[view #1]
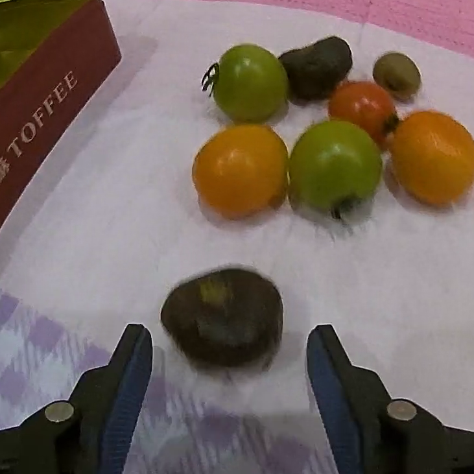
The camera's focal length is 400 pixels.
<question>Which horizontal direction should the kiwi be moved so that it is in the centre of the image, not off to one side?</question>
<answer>left</answer>
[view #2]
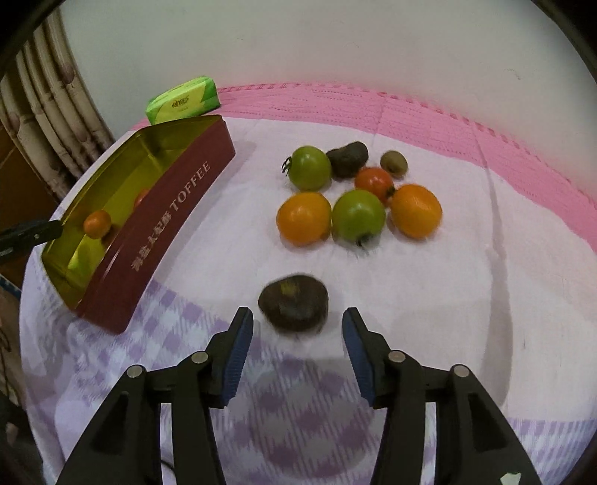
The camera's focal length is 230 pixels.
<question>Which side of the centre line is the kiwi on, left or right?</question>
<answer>right</answer>
